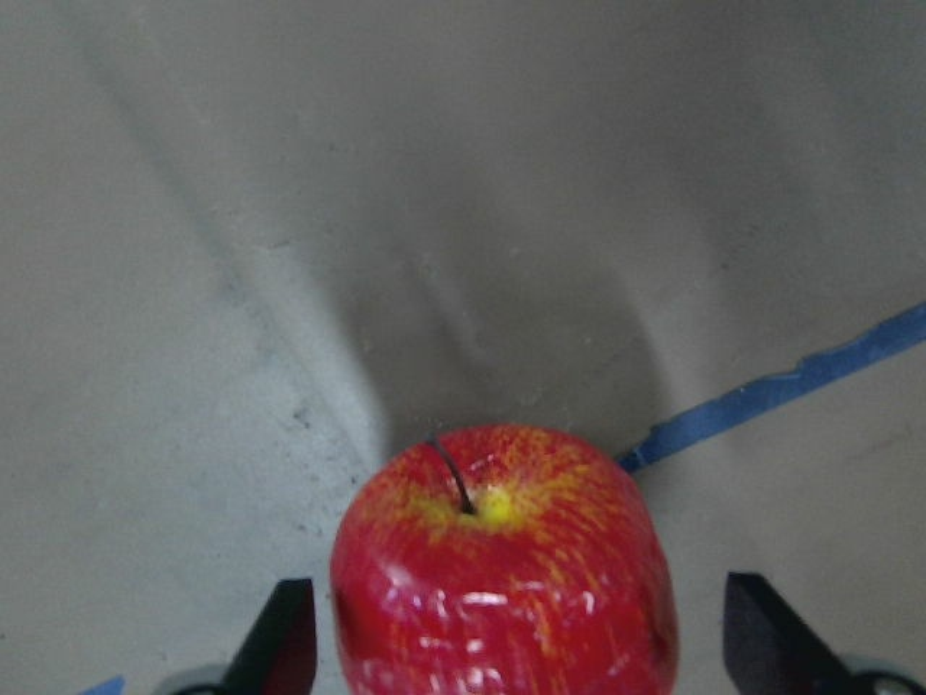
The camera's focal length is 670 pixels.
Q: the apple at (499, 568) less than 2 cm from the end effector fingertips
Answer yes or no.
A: no
